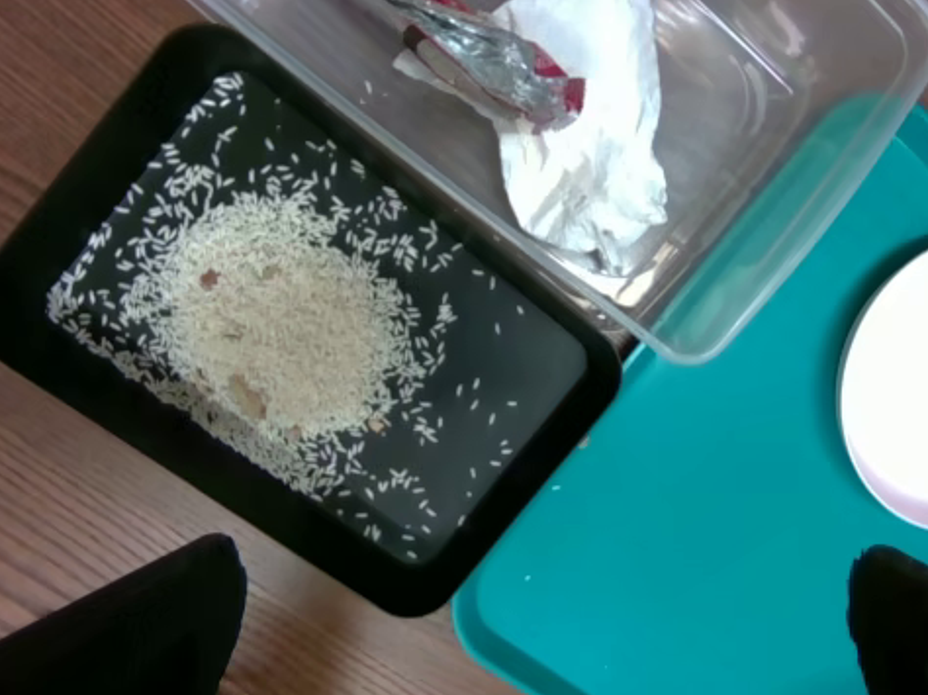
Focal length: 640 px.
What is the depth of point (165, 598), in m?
0.076
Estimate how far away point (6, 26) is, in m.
0.307
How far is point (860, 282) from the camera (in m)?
0.384
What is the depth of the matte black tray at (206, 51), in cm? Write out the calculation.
Actual size ≈ 29.6 cm
Edge pixels: (72, 160), (521, 508)
Apparent size = √((521 − 72)² + (508 − 160)²) = 568 px
Depth = focal length × actual size / apparent size = 640 × 29.6 / 568 = 33.4 cm
